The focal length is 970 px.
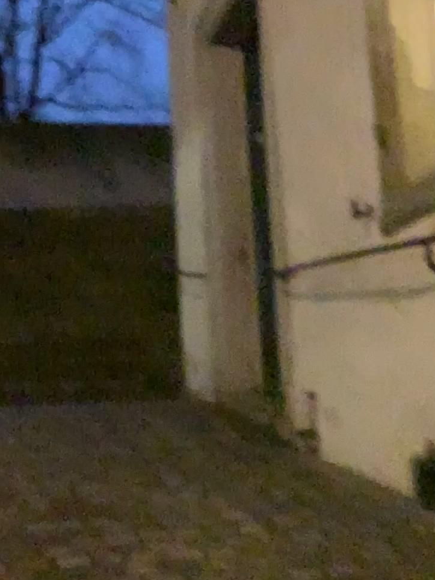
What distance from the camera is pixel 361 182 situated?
147 inches

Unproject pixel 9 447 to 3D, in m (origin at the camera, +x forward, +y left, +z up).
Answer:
(4.45, 0.96, -0.73)

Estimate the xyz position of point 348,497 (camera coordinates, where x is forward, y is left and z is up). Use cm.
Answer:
(335, -45, -71)

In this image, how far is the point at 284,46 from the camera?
14.5 ft

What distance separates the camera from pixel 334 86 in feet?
12.7

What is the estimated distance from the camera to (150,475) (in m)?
3.74

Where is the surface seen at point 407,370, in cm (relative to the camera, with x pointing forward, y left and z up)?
(325, -62, -27)

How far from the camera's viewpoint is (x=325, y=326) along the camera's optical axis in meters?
4.10

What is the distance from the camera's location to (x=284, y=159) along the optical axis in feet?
14.6

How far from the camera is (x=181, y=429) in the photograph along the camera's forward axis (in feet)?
15.9

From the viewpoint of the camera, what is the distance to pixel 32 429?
4.91m

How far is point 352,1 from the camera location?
371 cm
